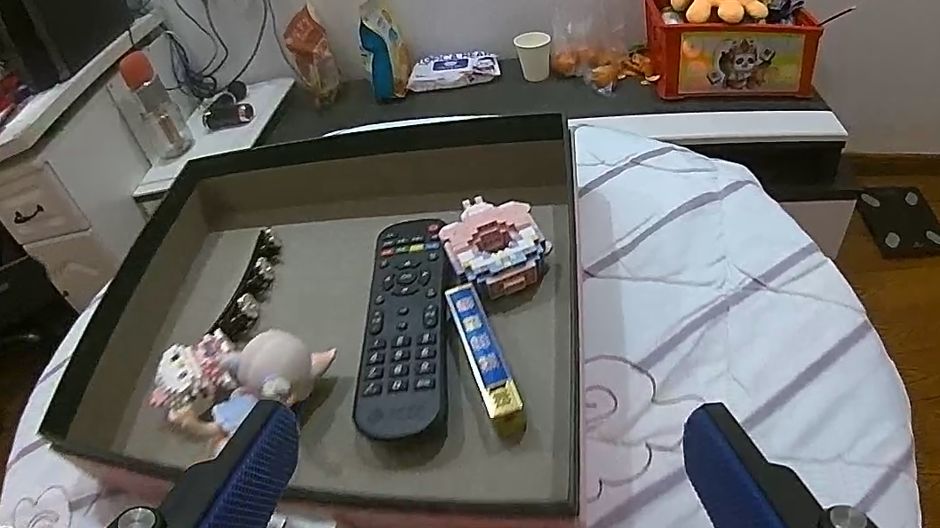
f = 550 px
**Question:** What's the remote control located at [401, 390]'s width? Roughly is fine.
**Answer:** Looks like 40 millimeters.

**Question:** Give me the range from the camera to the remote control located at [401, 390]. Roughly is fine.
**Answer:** Around 247 millimeters.

